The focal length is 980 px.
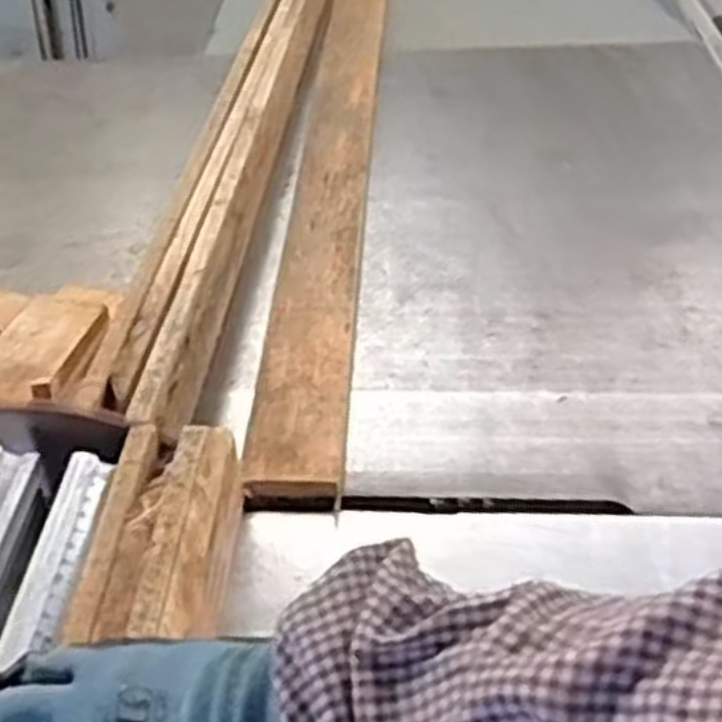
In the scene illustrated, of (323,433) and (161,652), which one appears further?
(323,433)

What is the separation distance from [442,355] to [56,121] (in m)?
0.524

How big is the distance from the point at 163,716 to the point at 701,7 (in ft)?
3.394

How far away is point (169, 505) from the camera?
52.0 cm

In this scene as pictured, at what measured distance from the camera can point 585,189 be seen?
85.0 cm

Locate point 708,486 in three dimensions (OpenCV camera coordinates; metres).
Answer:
(0.204, 0.071, 0.601)

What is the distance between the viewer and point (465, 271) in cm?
76.1

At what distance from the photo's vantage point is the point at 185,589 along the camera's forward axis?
0.486 m

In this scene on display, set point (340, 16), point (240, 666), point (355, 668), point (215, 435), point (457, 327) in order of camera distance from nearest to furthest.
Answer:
point (355, 668), point (240, 666), point (215, 435), point (457, 327), point (340, 16)

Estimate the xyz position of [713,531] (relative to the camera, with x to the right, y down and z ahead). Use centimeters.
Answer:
(19.6, 9.2, 57.0)

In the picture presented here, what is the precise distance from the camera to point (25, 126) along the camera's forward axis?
0.973 m

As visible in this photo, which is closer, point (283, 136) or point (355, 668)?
point (355, 668)

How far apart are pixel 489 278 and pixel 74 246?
0.343 metres

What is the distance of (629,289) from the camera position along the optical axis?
73.7cm

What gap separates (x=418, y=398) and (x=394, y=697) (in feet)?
1.099

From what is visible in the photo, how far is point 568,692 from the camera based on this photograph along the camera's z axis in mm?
286

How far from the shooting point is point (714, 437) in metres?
0.625

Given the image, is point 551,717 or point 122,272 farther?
point 122,272

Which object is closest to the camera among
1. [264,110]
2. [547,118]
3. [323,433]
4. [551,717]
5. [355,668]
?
[551,717]

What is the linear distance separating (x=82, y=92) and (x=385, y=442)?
59.8 centimetres

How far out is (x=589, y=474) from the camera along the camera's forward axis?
1.994 feet

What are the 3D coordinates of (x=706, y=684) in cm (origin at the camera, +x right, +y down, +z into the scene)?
(9.0, 8.2, 27.1)

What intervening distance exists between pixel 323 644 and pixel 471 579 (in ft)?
0.727
